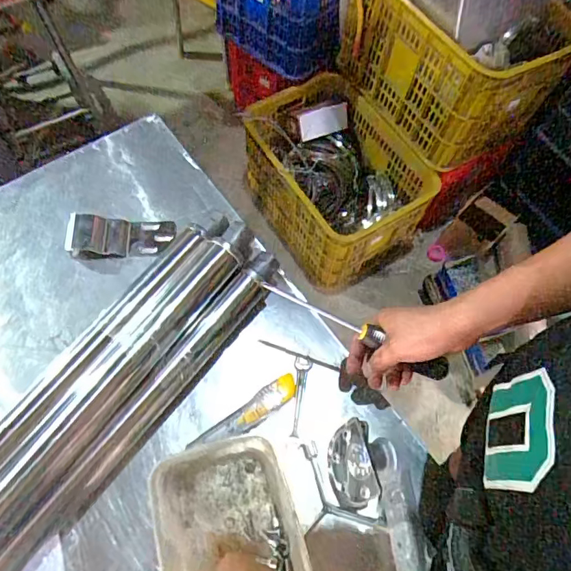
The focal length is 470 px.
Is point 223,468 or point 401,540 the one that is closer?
point 401,540

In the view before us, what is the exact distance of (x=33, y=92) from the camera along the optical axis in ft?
5.894

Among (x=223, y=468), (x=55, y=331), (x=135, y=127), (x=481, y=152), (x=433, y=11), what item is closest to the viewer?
(x=223, y=468)

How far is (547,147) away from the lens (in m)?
1.271

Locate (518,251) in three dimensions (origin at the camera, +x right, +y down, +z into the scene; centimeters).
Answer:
(73.2, -10.7, 148.1)

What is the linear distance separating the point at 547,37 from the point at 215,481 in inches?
48.63

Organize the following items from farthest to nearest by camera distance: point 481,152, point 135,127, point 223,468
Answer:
point 481,152 → point 135,127 → point 223,468

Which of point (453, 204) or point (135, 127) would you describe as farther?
point (453, 204)

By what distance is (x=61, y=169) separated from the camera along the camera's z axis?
73.8 centimetres

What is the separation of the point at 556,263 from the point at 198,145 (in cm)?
151.9

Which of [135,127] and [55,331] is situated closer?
[55,331]

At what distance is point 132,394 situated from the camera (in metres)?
0.540

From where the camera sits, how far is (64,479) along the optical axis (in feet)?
1.702

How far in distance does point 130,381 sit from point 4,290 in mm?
257

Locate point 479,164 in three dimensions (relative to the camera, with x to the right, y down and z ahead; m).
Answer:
(0.524, -0.327, 1.274)

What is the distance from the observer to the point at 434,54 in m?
1.092

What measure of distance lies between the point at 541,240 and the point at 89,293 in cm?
138.1

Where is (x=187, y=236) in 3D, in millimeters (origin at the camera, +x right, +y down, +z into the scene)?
(-126, -63, 605)

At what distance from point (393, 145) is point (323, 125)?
23.7cm

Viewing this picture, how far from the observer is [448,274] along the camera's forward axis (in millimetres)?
1383

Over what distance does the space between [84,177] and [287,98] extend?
84.4 cm

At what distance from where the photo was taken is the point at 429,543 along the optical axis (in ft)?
1.660

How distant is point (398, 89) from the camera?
49.77 inches
